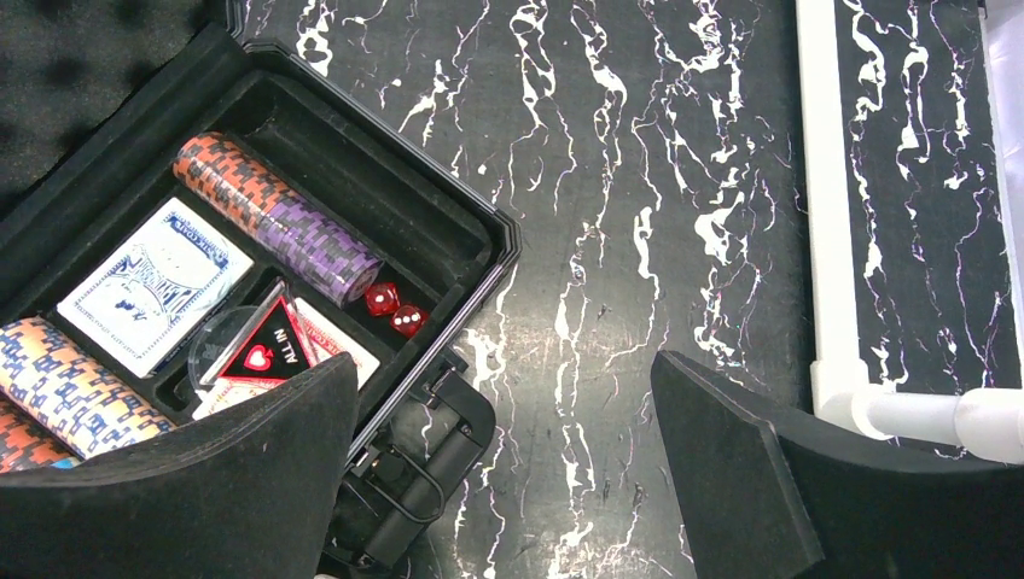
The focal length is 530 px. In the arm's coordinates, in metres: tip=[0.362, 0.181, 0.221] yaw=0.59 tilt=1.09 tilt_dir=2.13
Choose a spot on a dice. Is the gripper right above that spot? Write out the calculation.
Dice: at (411, 316)
Where the gripper would land: (488, 388)
Error right in the picture ~ -0.050 m
Error up in the picture ~ 0.043 m
Picture right, in the arm's axes = (cos(yaw), sin(yaw)) = (cos(0.59), sin(0.59)) = (0.831, 0.556)
Picture up, in the arm's axes = (-sin(yaw), cos(yaw)) = (-0.556, 0.831)
Move = error right * picture right + error up * picture up = -0.050 * (0.831, 0.556) + 0.043 * (-0.556, 0.831) = (-0.065, 0.008) m
Goal = tip + move = (0.362, 0.181) + (-0.065, 0.008) = (0.297, 0.189) m
Length of the move = sqrt((-0.065)**2 + 0.008**2) = 0.065 m
Lined up (within 0.02 m)? 0.065 >= 0.02, so no
